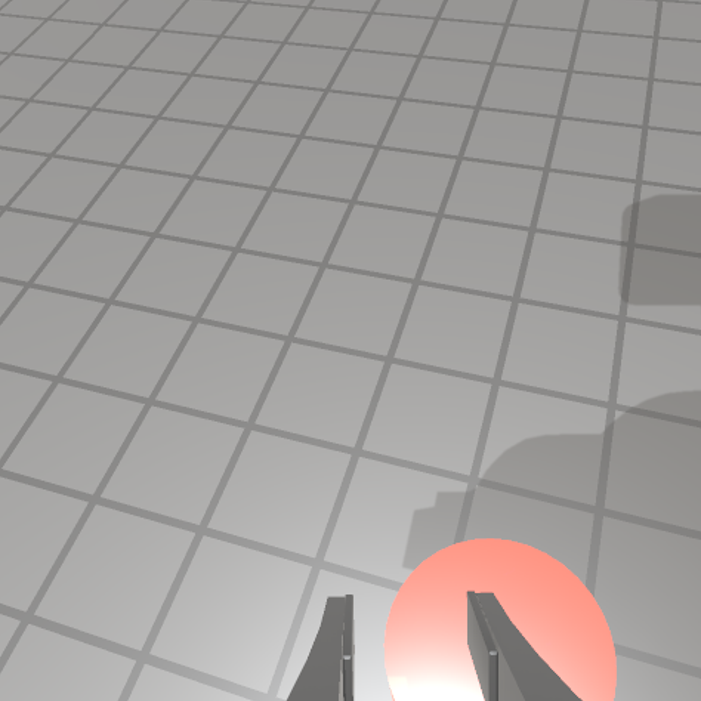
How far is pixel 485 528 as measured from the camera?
8.41 inches

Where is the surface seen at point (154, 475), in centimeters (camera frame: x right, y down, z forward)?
(-6.7, 4.3, 23.6)

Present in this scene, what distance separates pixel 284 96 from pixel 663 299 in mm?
218

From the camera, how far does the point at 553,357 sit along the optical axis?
25.0cm

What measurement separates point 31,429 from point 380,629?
0.145 m

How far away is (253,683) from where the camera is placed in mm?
193

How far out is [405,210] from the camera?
0.995 feet

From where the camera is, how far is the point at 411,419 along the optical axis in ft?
0.786

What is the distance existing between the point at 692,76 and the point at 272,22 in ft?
0.773

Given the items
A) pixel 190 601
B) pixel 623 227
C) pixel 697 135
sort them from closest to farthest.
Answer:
pixel 190 601 < pixel 623 227 < pixel 697 135

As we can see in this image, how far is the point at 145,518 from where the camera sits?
0.226m

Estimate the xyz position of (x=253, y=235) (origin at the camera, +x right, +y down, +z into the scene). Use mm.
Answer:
(-42, -50, 302)

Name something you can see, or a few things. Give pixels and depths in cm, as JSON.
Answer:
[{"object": "cylinder", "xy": [445, 658], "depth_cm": 16.2}]

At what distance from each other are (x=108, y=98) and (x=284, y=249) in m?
0.161

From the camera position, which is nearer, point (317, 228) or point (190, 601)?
point (190, 601)

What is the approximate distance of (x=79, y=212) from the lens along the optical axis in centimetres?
32.2

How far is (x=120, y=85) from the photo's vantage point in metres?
0.384

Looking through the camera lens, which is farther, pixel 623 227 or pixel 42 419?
pixel 623 227
